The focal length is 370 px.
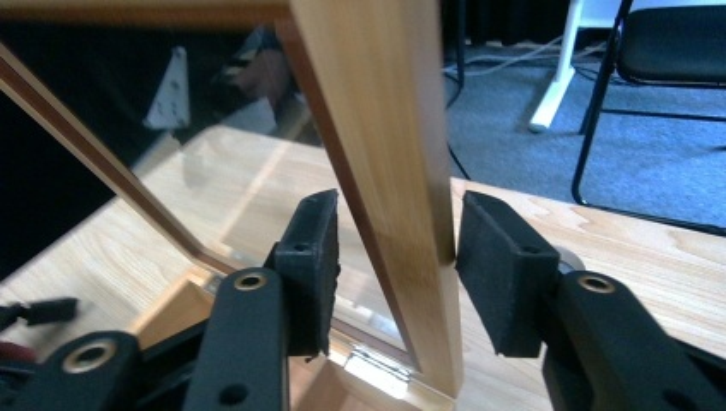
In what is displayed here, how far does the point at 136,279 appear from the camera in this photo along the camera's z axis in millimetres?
408

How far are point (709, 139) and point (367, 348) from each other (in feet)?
4.920

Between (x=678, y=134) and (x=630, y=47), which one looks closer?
(x=630, y=47)

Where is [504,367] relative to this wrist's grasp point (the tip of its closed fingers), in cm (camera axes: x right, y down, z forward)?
(9.7, 11.5, 16.4)

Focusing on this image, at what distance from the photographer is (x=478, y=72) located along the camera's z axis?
1761 millimetres

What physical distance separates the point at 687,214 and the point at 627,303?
1.284m

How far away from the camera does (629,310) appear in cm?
6.0

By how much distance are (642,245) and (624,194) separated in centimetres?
94.7

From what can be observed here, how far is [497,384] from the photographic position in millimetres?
269

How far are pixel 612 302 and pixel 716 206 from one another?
1.339 m

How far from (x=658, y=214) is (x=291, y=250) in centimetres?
128.2

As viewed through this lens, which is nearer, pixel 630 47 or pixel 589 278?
pixel 589 278

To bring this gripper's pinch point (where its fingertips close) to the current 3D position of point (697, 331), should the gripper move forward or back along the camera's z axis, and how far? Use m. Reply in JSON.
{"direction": "forward", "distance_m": 0.158}

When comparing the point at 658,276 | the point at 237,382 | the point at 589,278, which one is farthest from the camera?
the point at 658,276

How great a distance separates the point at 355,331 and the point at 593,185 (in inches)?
46.25

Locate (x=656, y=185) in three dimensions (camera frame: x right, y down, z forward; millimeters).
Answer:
(878, -57, 1101)

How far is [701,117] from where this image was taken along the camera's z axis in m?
1.061

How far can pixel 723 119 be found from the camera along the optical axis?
40.65 inches

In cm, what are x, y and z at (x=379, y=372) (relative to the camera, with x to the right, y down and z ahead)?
(1.0, 9.9, 22.0)

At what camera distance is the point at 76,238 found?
0.475 meters

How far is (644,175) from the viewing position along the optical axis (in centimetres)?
113.5

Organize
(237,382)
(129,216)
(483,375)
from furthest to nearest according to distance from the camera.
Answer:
1. (129,216)
2. (483,375)
3. (237,382)

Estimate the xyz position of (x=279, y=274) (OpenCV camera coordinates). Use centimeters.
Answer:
(-1.6, 1.3, 7.1)

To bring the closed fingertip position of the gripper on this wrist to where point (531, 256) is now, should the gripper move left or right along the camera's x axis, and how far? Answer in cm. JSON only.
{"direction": "right", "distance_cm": 2.4}

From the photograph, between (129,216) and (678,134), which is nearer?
(129,216)

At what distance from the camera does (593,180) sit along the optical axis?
1.161 m

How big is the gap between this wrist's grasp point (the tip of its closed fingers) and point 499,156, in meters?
1.322
